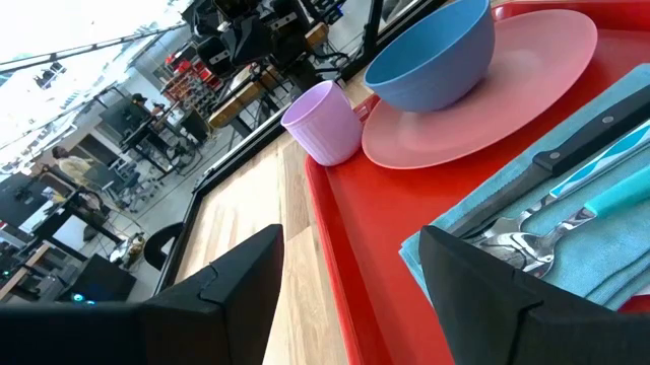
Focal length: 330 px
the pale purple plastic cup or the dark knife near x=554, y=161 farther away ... the pale purple plastic cup
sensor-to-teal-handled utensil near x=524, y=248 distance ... 205 millimetres
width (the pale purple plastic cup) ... 115 millimetres
